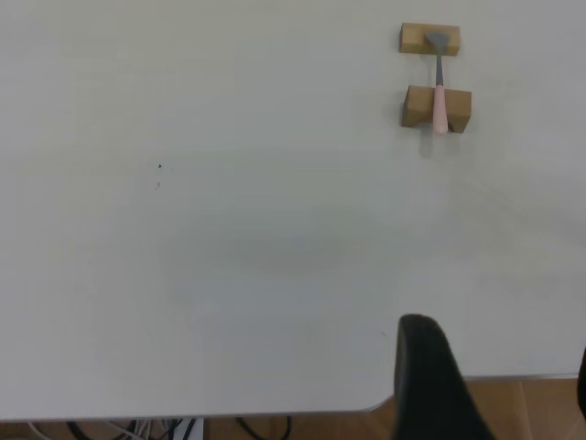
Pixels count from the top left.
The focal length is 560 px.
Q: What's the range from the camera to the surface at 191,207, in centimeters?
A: 50.4 cm, roughly.
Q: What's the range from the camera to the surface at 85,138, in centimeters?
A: 53.8 cm, roughly.
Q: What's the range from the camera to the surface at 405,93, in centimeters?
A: 55.9 cm, roughly.
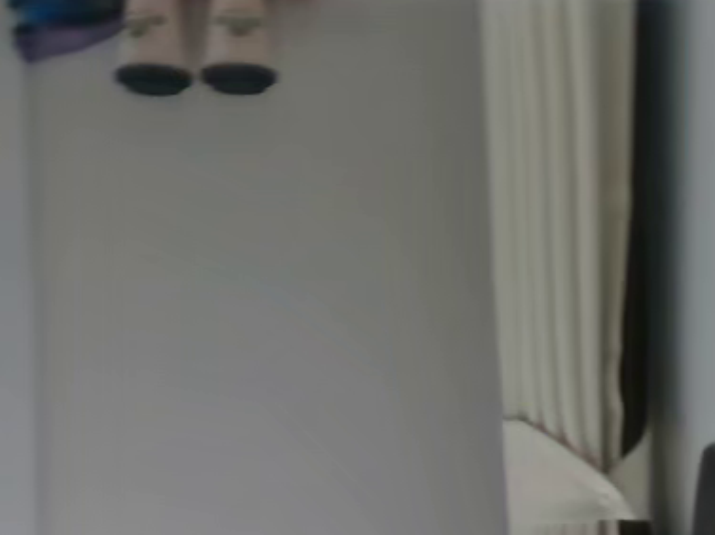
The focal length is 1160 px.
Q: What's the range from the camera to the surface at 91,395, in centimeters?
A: 155.8 cm, roughly.
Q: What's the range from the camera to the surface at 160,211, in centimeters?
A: 153.5 cm, roughly.
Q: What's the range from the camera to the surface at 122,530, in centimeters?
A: 156.9 cm, roughly.
